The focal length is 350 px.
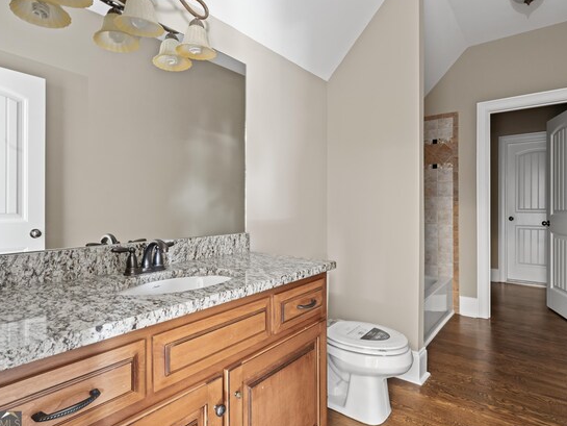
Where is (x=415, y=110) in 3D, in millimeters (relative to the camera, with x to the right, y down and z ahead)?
(834, -644, 2200)

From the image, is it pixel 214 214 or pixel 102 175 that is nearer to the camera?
pixel 102 175

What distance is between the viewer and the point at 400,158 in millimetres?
2281

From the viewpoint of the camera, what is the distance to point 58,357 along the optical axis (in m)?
0.69

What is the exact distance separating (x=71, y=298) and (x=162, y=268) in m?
0.43

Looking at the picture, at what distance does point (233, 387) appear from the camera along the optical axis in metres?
1.07

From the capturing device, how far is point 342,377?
2.03 meters

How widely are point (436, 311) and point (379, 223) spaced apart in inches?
51.9

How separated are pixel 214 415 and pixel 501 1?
3603 millimetres

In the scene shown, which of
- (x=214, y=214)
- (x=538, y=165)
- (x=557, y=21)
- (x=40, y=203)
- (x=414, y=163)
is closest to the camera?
(x=40, y=203)

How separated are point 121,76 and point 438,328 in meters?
3.07

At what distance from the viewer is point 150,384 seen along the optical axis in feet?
2.76

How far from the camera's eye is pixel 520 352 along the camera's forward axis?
2615 mm

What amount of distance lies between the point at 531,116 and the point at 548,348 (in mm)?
3324

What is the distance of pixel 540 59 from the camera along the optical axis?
10.2 feet

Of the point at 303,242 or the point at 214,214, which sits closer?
the point at 214,214

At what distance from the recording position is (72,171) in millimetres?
1251

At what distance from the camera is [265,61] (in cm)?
210

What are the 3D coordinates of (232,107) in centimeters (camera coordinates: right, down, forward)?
(-28, -57, 190)

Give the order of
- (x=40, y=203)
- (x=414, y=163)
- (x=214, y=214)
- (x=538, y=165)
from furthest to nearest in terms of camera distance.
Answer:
(x=538, y=165) → (x=414, y=163) → (x=214, y=214) → (x=40, y=203)

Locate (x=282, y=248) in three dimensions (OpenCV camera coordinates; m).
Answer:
(-0.01, 0.22, 2.23)

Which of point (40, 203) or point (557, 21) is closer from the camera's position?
point (40, 203)

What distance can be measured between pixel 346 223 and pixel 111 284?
5.78 ft
